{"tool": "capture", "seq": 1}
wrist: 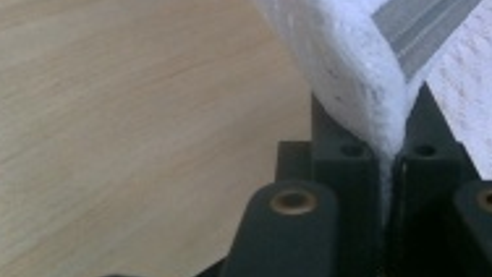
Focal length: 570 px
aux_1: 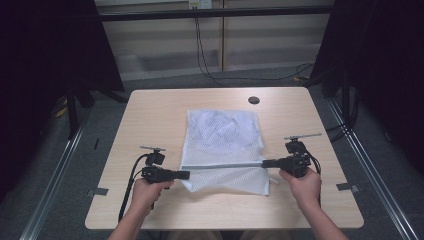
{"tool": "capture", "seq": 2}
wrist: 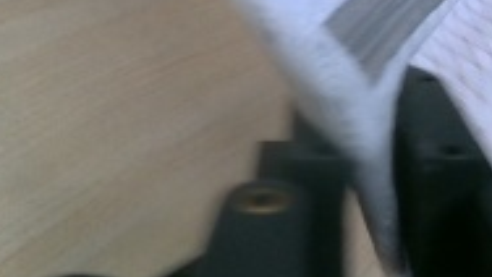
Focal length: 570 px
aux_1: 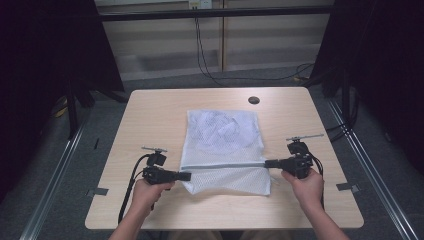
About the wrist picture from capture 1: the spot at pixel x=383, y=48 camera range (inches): 3.8
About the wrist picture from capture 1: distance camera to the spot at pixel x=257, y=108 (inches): 6.2
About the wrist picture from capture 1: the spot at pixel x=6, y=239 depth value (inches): 4.6
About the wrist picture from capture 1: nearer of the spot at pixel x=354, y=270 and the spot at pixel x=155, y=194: spot at pixel x=354, y=270
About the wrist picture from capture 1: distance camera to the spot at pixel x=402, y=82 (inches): 3.7
